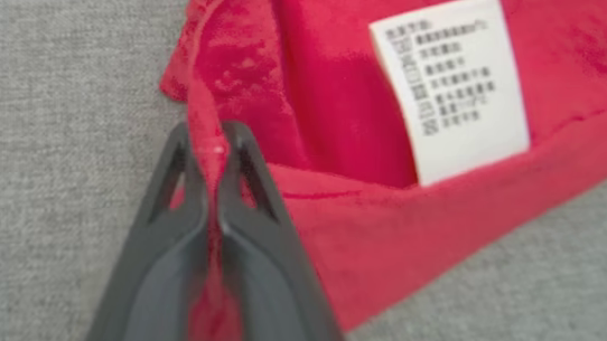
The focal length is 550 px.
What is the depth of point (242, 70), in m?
0.116
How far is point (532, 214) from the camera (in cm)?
12.0
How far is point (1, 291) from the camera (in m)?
0.101
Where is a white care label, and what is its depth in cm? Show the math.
Location: (454, 88)
Edge pixels: (432, 6), (483, 166)
Size in the image = sqrt((483 - 432)^2 + (166 - 6)^2) = 168 px
Physical size: about 3.4 cm
Depth = focal length * physical size / size in the image = 550 * 3.4 / 168 = 11.1 cm
